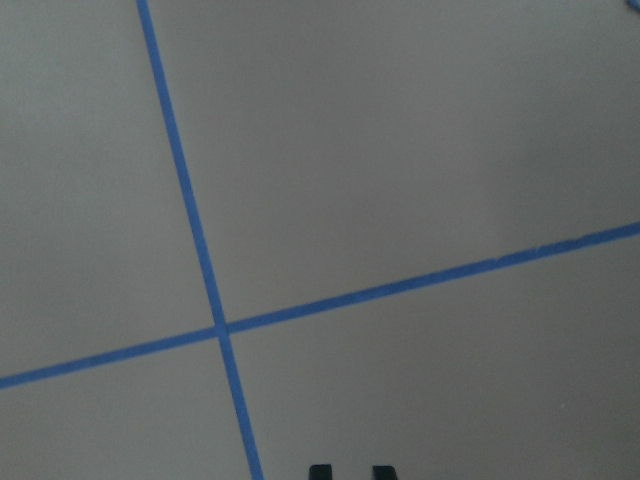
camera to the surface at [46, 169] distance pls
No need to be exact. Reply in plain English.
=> From the lens, the surface at [46, 169] is about 42 centimeters away.
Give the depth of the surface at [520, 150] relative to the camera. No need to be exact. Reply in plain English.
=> Along the camera's viewing axis, the surface at [520, 150] is 39 centimeters out.
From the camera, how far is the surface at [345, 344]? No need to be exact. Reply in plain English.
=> From the viewpoint of this photo, the surface at [345, 344] is 39 centimeters away.
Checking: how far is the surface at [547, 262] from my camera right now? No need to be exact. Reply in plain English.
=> The surface at [547, 262] has a depth from the camera of 38 centimeters.
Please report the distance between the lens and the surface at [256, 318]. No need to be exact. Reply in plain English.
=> Relative to the camera, the surface at [256, 318] sits at a depth of 40 centimeters.
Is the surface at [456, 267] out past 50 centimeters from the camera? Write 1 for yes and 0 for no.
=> 0
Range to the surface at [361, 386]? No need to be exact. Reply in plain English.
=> The depth at the surface at [361, 386] is 39 centimeters.
